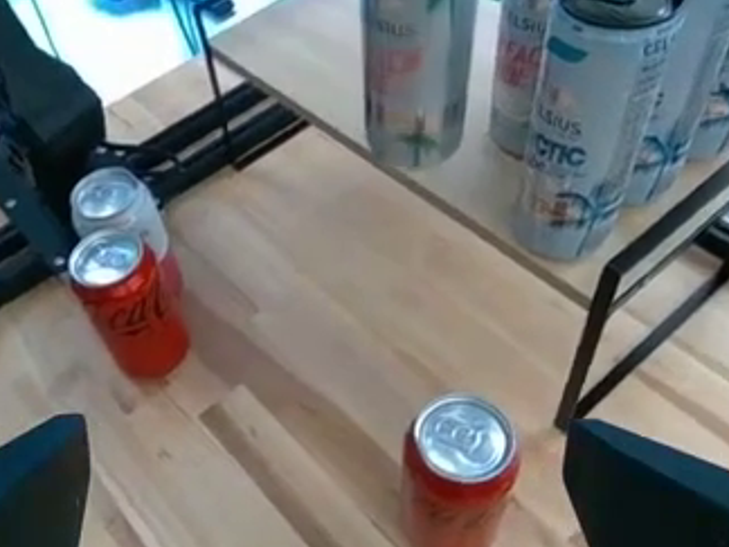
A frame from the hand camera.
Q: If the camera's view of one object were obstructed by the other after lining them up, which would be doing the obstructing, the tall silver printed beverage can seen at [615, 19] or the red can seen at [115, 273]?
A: the tall silver printed beverage can
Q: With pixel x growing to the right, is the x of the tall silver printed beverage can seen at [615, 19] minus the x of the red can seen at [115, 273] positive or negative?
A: positive
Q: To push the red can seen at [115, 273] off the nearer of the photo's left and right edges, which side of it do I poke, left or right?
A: right
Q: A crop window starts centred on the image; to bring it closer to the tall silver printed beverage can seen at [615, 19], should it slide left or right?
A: right
